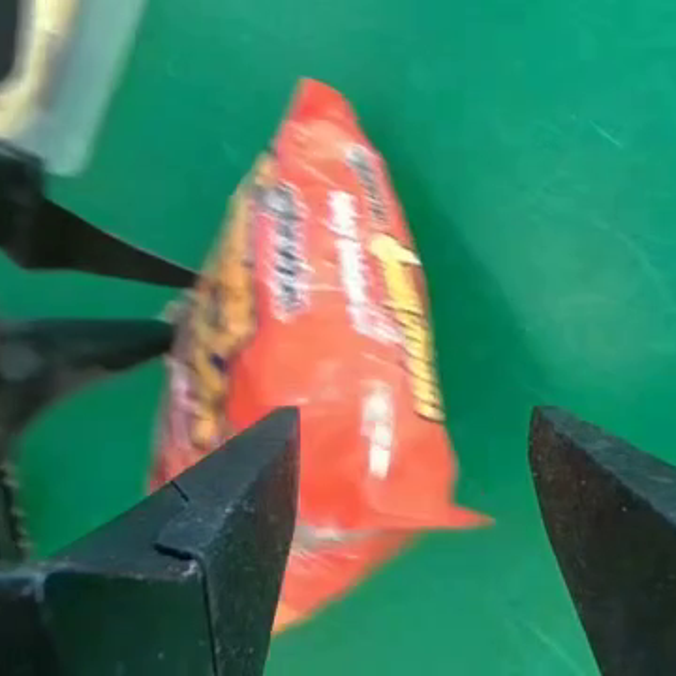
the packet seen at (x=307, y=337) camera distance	15.0 cm
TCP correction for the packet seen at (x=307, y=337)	left: 2.7 cm, then up: 0.3 cm
